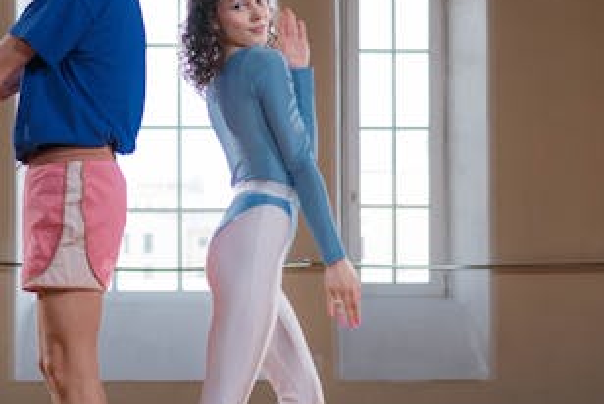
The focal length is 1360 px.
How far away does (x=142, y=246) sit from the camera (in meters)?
6.97

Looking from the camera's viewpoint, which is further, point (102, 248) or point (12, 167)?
point (12, 167)

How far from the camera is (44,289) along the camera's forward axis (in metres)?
2.74

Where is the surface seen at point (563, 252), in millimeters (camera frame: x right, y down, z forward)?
(1207, 234, 6515)

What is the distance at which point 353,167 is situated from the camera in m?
7.08

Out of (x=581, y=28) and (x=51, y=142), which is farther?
(x=581, y=28)

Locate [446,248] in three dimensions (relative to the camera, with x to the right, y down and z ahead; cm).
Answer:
(73, 24, 707)

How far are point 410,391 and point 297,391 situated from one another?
11.3 feet

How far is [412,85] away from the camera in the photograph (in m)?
7.20

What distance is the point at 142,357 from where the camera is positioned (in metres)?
6.52

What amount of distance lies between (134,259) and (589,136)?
230cm

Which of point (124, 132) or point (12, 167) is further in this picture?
point (12, 167)

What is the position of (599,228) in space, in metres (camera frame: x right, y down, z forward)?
(1.37, 0.12, 6.54)

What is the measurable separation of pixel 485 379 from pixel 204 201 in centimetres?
169

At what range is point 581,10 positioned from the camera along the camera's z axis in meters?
6.60

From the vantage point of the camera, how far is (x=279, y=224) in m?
2.88

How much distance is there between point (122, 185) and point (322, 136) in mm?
3680

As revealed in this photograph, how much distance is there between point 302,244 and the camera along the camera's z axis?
642cm

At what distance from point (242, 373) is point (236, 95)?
0.60 meters

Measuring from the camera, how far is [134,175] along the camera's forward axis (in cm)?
703

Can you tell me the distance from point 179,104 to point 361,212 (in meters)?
1.09
